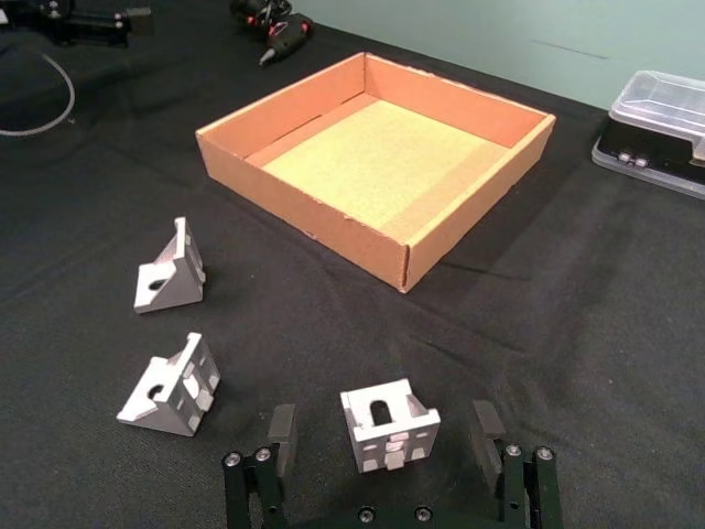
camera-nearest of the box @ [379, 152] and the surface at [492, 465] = surface at [492, 465]
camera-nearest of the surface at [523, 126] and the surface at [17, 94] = surface at [523, 126]
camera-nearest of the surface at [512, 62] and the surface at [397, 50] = surface at [397, 50]
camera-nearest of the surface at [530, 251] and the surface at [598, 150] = surface at [530, 251]
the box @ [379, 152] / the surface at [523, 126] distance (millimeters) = 123
